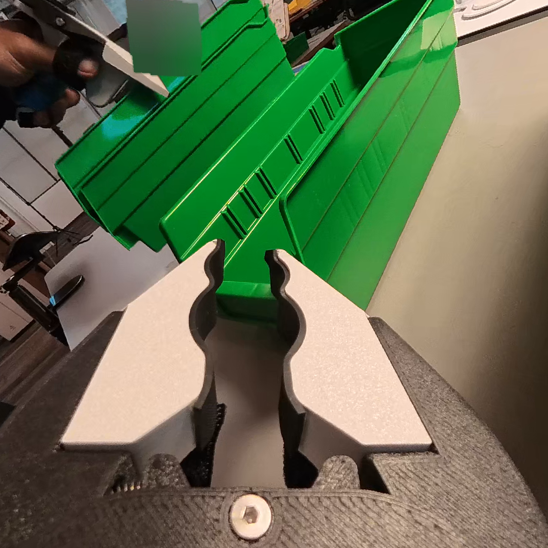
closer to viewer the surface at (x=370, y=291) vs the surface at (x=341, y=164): The surface at (x=341, y=164).
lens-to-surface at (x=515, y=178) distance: 23.2 centimeters.
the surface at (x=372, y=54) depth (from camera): 33.7 centimeters.
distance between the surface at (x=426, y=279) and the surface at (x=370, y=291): 3.2 centimeters.
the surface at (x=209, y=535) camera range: 4.7 centimeters.
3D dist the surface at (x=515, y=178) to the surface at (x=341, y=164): 12.7 centimeters.
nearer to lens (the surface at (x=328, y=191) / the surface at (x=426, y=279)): The surface at (x=328, y=191).
